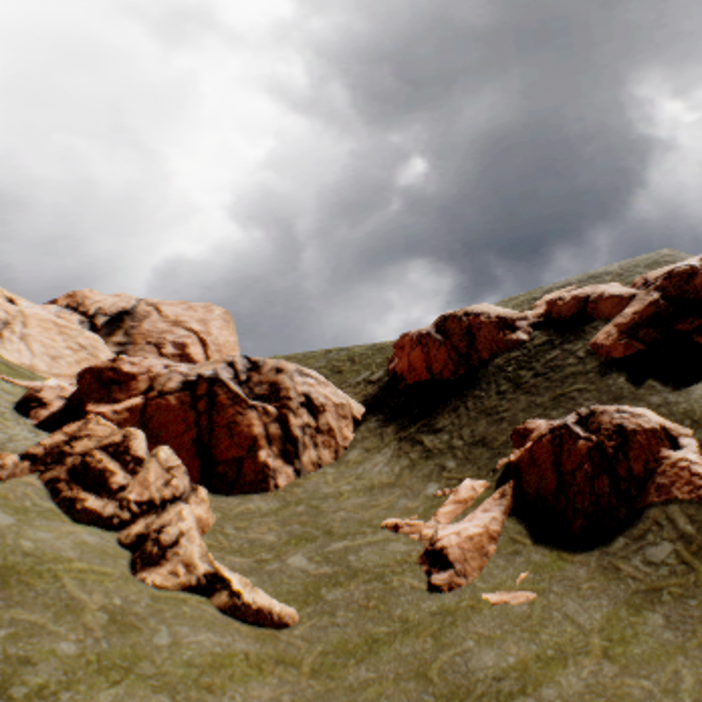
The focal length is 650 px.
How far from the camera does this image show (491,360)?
3293cm

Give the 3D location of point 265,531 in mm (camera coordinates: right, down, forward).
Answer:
(-2728, 6217, 24062)

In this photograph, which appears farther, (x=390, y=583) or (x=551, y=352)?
(x=551, y=352)

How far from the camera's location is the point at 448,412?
101 ft

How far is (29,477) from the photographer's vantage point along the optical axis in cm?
2317

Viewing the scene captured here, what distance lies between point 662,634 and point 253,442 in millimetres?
18001

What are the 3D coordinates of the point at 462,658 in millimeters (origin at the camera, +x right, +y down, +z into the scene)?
(2834, 7392, 16048)

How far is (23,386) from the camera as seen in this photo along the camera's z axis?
123 feet

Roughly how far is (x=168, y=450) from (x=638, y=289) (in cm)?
2201

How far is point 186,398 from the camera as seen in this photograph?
97.7 ft

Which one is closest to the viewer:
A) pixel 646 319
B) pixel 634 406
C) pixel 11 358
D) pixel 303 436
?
pixel 634 406

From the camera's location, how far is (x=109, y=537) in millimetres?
20954

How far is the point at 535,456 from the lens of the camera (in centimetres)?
2300

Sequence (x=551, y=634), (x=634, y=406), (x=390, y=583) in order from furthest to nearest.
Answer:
(x=634, y=406) > (x=390, y=583) > (x=551, y=634)

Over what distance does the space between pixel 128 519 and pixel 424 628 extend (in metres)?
9.84

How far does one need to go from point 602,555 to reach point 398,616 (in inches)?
244

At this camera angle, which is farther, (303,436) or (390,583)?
(303,436)

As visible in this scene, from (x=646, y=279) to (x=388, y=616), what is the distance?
20.5 m

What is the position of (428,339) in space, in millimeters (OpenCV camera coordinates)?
(4438, -636, 35168)

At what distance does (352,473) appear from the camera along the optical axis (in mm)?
29196

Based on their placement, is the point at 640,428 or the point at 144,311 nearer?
the point at 640,428

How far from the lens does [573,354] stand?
29116 mm

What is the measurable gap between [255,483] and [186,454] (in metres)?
3.06
